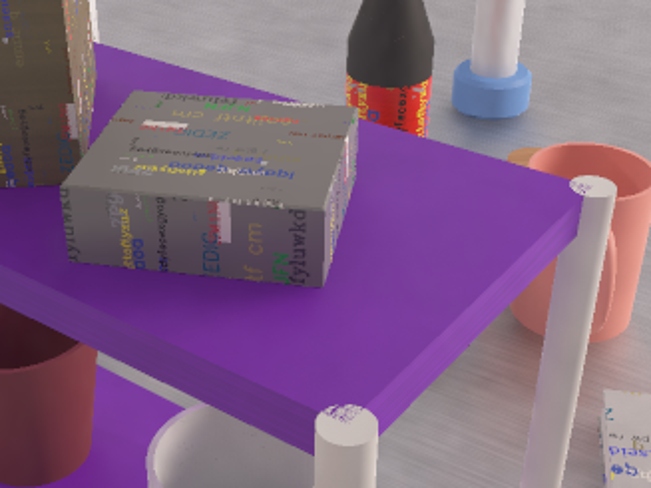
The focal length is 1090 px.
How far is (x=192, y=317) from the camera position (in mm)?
327

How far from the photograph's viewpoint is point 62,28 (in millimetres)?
367

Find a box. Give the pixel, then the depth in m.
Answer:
[214,188], 0.337 m

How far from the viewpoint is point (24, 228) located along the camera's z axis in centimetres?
37.1

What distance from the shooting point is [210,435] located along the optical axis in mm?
459

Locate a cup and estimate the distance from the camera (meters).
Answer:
(16, 407), 0.512 meters

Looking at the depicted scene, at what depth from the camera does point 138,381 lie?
0.654m

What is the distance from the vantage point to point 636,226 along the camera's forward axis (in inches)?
26.05
